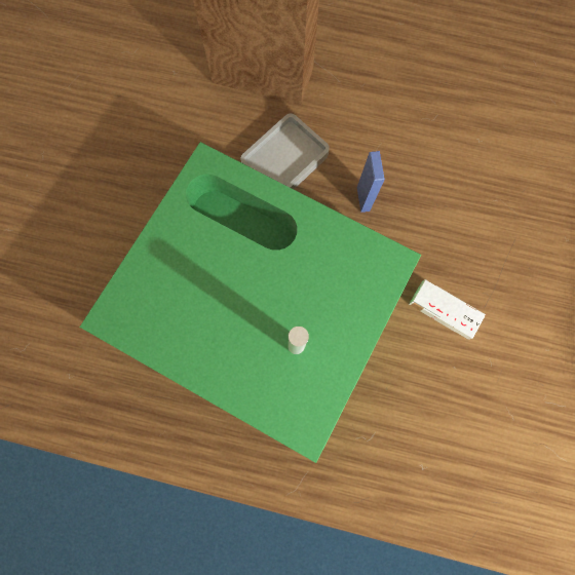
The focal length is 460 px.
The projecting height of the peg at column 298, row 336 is 0.061 meters.
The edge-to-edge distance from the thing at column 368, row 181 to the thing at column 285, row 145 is 0.041 meters.
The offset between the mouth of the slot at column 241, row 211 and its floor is 0.033 meters.
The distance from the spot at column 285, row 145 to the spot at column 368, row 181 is 0.098 meters.
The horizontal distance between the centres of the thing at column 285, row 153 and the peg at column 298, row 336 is 0.181 meters.
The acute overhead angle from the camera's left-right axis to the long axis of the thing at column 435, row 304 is 32°.
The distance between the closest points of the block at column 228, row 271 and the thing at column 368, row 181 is 0.032 meters.
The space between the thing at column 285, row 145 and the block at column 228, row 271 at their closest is 0.007 meters.
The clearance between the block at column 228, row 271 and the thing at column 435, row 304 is 0.016 meters.
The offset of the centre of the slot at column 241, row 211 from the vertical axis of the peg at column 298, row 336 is 0.115 meters.
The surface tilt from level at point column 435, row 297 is 0°.
